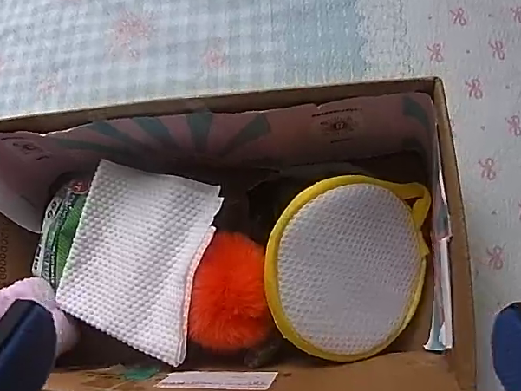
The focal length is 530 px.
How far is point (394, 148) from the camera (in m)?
0.329
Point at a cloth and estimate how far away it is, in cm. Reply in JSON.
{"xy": [145, 232], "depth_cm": 31.6}
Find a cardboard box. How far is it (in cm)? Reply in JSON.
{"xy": [409, 381], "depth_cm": 24.1}
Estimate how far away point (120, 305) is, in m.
0.306
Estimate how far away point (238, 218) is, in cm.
35.2
